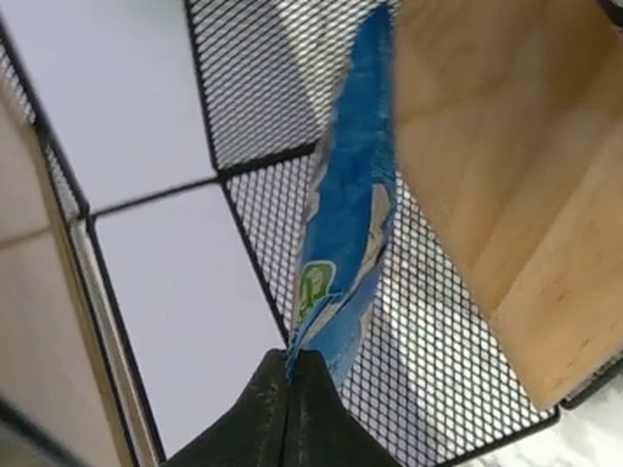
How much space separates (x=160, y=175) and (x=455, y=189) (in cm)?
26.8

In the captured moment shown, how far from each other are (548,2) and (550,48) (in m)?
0.012

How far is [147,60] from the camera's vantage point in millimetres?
488

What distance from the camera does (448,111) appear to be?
0.848 ft

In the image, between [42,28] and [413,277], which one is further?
[42,28]

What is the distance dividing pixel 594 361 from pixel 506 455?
152mm

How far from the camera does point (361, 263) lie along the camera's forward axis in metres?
0.149

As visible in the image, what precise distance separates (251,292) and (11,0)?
25.5 centimetres

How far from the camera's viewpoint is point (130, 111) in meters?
0.484

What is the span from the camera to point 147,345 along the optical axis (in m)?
0.476

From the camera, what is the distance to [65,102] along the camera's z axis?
18.72 inches

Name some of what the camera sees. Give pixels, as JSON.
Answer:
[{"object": "thin blue packet", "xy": [345, 188]}]

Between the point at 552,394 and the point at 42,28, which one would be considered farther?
the point at 42,28

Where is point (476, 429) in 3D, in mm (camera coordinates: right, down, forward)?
(67, 80, 273)

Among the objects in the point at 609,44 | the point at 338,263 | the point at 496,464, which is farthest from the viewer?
the point at 496,464

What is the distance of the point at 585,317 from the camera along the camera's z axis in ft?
0.714

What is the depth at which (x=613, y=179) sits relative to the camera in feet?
0.603

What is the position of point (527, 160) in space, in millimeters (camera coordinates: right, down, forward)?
(69, -23, 219)
